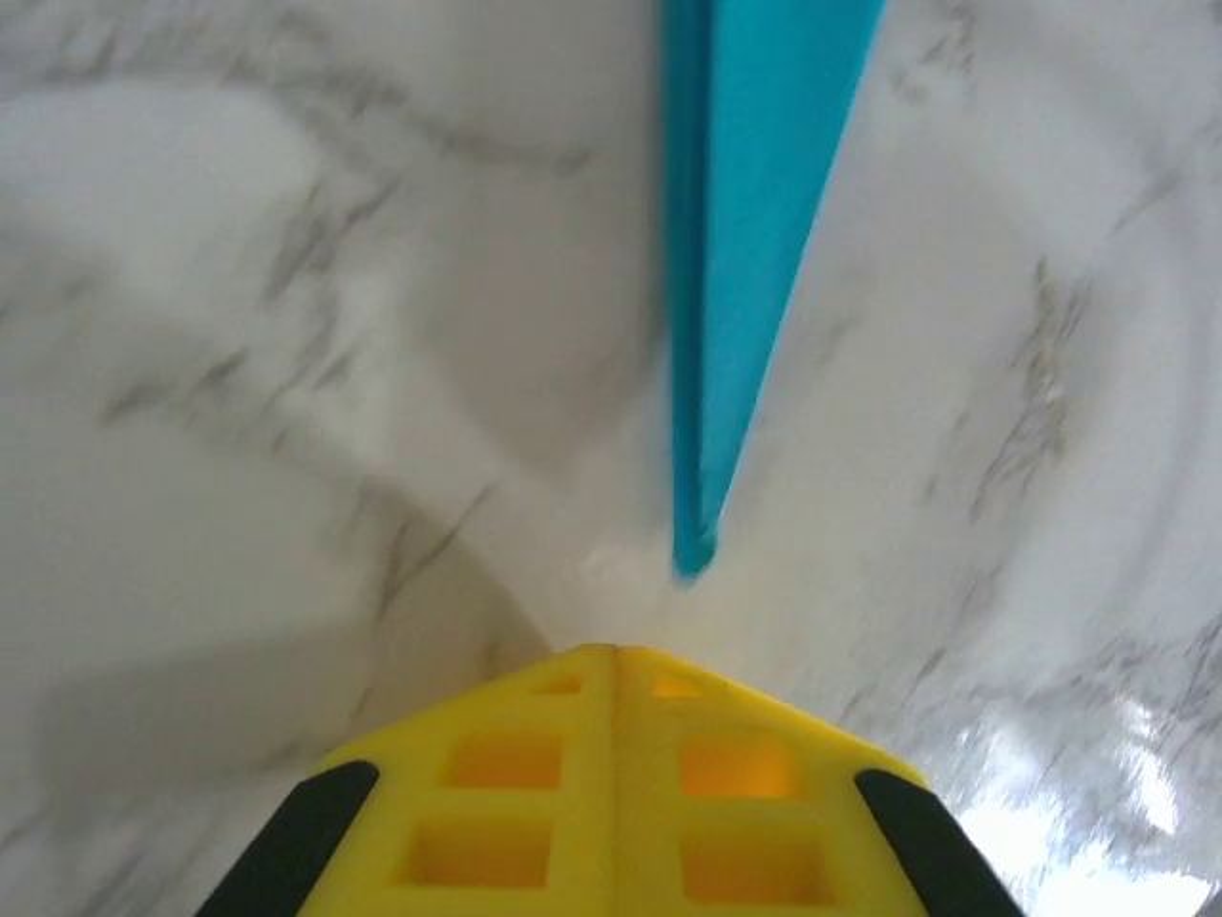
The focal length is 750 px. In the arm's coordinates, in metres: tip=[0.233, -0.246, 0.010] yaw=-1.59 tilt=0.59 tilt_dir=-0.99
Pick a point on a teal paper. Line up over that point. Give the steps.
Teal paper: at (760, 71)
Where the gripper would land: (615, 688)
Error right in the image ≈ 0.019 m
Error up in the image ≈ 0.074 m
Image right, in the arm's axes = (cos(yaw), sin(yaw)) = (cos(-1.59), sin(-1.59)) = (-0.019, -1.000)
Image up, in the arm's axes = (-sin(yaw), cos(yaw)) = (1.000, -0.019)
Move = error right × image right + error up × image up = 0.019 × (-0.019, -1.000) + 0.074 × (1.000, -0.019) = (0.074, -0.020) m
Goal = tip + move = (0.233, -0.246) + (0.074, -0.020) = (0.307, -0.266) m
Length of the move = √(0.074² + (-0.020)²) = 0.077 m
Lined up before moving (within 0.02 m)? 0.077 ≥ 0.02, so no
